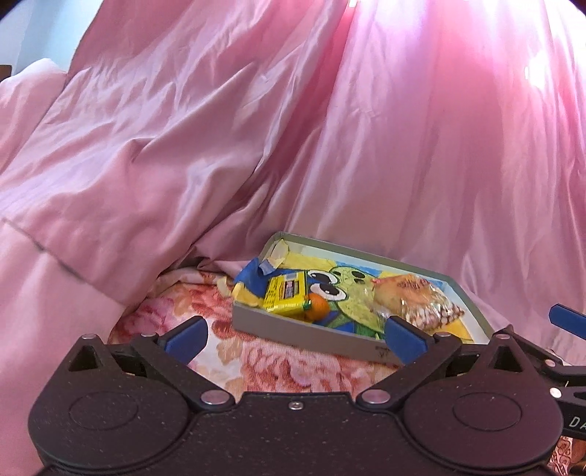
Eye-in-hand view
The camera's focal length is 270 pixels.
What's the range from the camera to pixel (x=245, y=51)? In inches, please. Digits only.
16.4
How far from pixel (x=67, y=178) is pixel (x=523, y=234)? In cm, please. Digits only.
83.7
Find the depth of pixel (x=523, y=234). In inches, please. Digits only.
18.8
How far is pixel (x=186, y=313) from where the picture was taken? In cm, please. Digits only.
28.9
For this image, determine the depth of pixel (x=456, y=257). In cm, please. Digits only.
51.3
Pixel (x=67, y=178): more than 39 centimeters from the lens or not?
No
